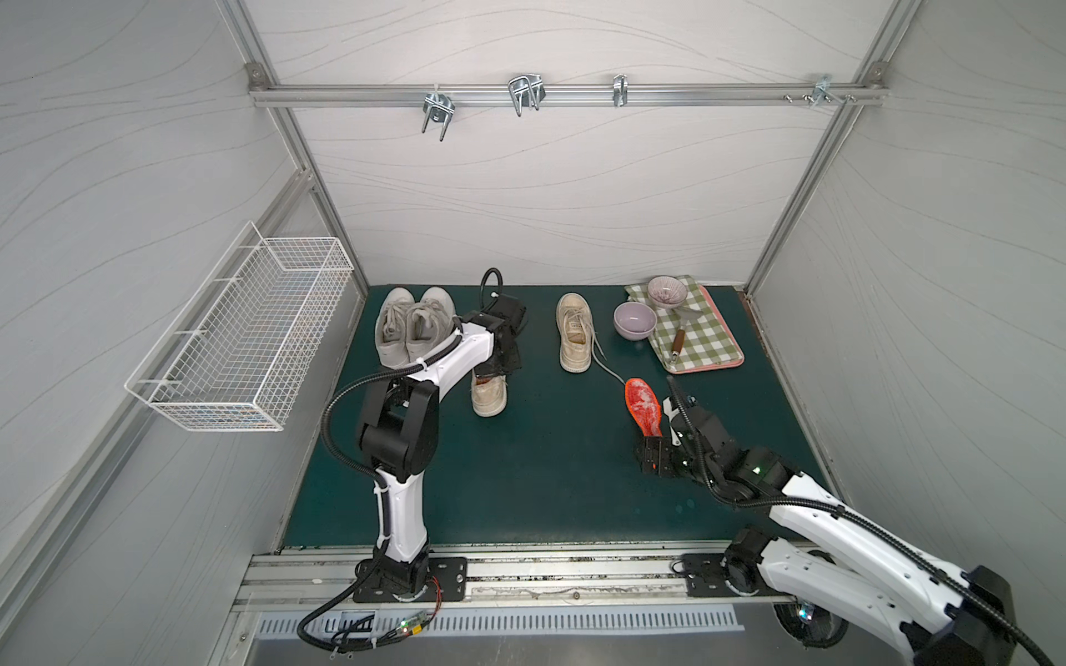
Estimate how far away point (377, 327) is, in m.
1.024
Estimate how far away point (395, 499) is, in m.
0.569
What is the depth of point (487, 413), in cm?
93.4
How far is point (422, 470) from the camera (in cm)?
54.4
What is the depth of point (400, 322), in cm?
103.2
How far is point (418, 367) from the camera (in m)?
0.546
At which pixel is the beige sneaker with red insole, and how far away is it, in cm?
(573, 311), 107.9 cm
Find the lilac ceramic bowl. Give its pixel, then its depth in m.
(633, 320), 1.125 m
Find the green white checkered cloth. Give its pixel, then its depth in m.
(698, 344), 1.096 m
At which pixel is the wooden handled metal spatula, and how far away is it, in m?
(686, 316), 1.136 m
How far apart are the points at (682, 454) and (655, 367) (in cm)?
45.5
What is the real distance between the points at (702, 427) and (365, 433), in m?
0.469
